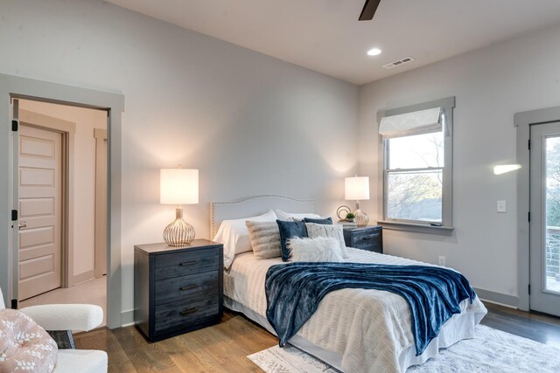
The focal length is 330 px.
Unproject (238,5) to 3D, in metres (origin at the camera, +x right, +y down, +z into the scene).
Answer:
(-0.38, -1.65, 3.03)

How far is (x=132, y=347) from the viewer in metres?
2.68

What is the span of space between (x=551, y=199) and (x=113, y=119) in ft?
14.3

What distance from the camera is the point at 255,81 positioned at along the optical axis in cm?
405

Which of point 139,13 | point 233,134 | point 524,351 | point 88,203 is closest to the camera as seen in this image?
point 524,351

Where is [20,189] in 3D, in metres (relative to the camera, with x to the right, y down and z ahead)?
(-2.90, 0.03, 3.72)

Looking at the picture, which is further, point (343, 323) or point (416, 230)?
point (416, 230)

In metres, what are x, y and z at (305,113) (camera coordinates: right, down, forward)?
(0.36, -1.00, 4.59)

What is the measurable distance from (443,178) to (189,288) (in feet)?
10.9

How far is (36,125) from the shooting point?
381 cm

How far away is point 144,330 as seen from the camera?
2.87 metres

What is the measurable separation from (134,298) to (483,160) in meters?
4.05

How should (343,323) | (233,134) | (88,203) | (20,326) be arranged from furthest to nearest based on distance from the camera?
1. (88,203)
2. (233,134)
3. (343,323)
4. (20,326)

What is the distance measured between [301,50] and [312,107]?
2.87 feet

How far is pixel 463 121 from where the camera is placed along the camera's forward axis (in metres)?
4.07

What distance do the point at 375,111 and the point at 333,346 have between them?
3742 mm

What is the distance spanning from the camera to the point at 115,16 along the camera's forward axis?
3.04 meters

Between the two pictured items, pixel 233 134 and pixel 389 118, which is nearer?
pixel 233 134

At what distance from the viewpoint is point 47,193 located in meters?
4.10

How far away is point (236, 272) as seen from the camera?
10.7 ft

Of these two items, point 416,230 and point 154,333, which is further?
point 416,230

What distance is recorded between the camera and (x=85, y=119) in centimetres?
461

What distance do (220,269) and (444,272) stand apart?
1944 millimetres
